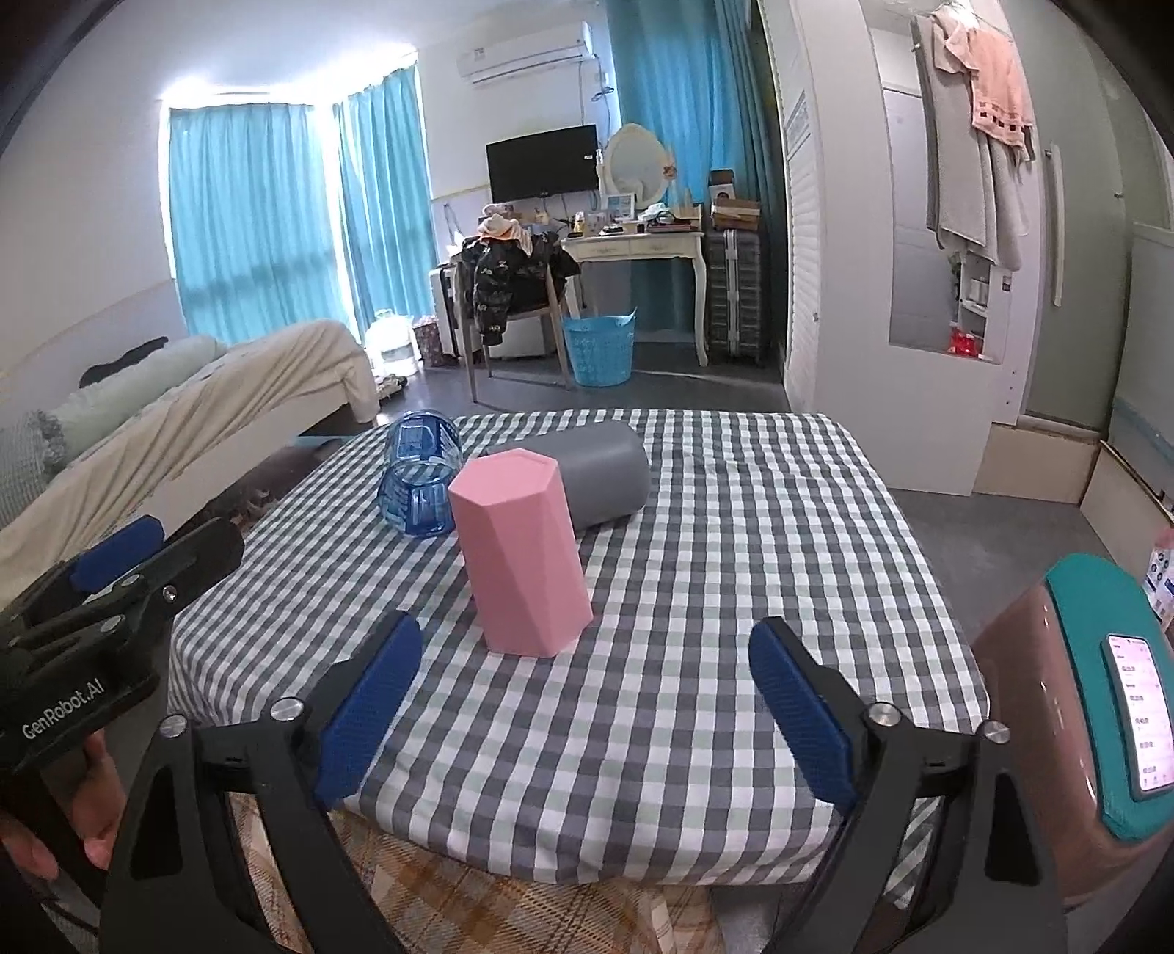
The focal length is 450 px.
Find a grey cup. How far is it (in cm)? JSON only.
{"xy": [595, 474], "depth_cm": 29.1}
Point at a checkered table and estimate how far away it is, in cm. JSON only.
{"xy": [734, 588], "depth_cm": 25.8}
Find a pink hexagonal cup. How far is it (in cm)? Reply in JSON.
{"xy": [525, 562], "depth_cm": 20.3}
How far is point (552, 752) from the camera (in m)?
0.179
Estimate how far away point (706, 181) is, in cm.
203.0
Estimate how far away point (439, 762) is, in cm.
17.4
